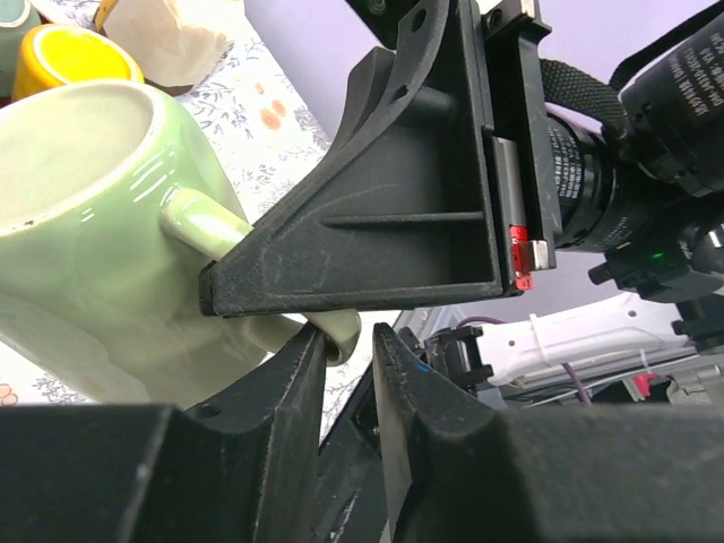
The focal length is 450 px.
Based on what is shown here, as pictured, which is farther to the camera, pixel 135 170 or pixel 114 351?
pixel 114 351

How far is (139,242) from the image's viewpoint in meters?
0.111

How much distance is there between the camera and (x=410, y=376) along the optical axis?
9.4 centimetres

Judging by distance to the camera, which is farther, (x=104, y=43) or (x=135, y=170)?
(x=104, y=43)

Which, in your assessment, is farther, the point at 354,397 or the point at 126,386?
the point at 354,397

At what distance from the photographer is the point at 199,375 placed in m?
0.144

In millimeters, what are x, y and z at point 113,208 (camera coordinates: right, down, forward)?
(-57, -16, 104)

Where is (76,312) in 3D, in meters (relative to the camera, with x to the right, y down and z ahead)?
(-0.071, 0.010, 0.113)

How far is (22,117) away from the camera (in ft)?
0.425

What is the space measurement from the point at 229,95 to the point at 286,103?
11.7 cm

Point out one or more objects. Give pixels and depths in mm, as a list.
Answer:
- handle (335,332): 127 mm
- mug (79,226): 101 mm

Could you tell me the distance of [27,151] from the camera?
121 mm

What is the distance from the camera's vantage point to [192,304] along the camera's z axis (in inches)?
5.10

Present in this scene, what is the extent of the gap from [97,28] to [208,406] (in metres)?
0.533

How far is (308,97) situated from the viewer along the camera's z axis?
0.750m

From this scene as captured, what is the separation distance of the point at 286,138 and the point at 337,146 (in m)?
0.531

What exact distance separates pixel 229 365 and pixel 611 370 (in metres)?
0.760

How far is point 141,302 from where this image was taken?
4.72 inches
